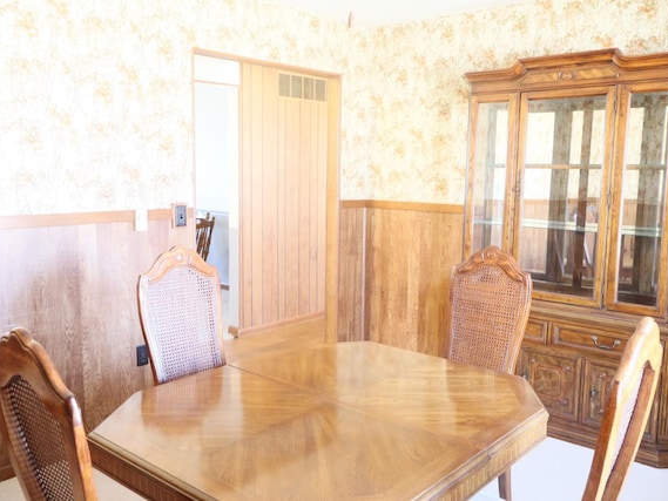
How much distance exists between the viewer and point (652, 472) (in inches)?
119

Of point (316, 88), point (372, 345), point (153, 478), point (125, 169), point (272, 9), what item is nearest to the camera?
point (153, 478)

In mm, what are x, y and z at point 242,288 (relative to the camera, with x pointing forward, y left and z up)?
(4472, 656, -269)

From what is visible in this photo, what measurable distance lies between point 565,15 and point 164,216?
8.33ft

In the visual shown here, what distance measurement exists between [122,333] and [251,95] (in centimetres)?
190

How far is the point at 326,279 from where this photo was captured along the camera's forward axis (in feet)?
15.2

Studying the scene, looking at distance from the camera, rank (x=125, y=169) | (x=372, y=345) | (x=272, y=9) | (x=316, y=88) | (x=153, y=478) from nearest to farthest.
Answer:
(x=153, y=478)
(x=372, y=345)
(x=125, y=169)
(x=272, y=9)
(x=316, y=88)

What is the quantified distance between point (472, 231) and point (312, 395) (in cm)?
205

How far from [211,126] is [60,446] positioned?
598 centimetres

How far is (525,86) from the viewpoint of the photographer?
3.40 m

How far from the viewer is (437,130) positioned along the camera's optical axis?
4.22m

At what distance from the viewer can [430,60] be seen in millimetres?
4220

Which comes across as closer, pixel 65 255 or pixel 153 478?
pixel 153 478

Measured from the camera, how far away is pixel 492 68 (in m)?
3.91

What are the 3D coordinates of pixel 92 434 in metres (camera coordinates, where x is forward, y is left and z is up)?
(1.68, 0.65, -0.49)

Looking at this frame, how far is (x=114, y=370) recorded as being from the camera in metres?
3.28

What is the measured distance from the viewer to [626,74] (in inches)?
120

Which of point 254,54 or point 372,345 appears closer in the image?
point 372,345

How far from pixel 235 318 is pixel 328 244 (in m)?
0.89

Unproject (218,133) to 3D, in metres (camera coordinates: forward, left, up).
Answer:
(6.78, 1.25, 1.27)

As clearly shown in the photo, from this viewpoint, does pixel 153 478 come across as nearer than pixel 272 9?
Yes

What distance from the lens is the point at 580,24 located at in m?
3.53

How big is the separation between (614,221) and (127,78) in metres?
2.58
